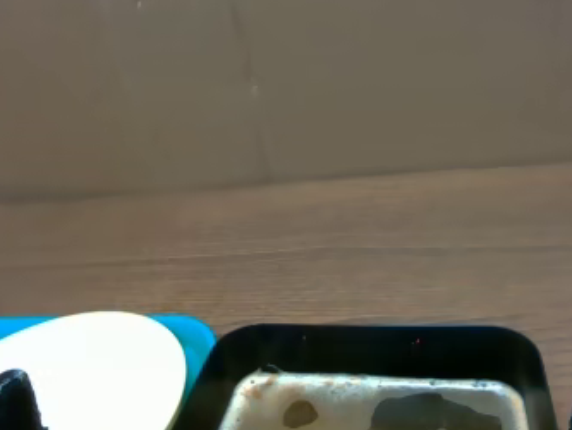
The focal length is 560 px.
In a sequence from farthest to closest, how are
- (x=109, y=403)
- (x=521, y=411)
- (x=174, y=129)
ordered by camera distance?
(x=174, y=129), (x=109, y=403), (x=521, y=411)

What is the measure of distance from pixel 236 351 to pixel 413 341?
109 mm

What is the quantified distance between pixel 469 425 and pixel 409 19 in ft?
1.25

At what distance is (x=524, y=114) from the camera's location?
21.79 inches

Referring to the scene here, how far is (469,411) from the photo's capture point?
0.31 meters

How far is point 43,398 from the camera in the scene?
1.255 feet

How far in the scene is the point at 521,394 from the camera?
0.31 metres

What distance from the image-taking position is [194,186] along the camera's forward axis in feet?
2.22

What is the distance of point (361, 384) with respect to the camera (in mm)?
340

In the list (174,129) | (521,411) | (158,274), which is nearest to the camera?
(521,411)

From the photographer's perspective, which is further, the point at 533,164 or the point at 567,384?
the point at 533,164

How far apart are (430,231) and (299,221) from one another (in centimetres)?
13.2

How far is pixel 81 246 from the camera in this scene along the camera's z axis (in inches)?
23.43

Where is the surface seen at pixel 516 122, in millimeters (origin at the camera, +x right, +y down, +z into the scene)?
(235, -94, 559)

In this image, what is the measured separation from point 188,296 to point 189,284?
18mm

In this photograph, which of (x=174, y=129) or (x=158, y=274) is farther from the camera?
(x=174, y=129)

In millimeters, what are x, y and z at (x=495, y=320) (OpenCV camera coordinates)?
(143, 72, 376)

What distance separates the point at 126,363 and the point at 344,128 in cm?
33.3

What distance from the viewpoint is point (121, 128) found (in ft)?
2.16

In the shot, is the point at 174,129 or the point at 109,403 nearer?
the point at 109,403

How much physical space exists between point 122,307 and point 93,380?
0.09 m

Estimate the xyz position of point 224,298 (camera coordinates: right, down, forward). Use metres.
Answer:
(-0.050, 0.068, 0.461)

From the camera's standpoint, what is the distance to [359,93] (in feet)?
1.90
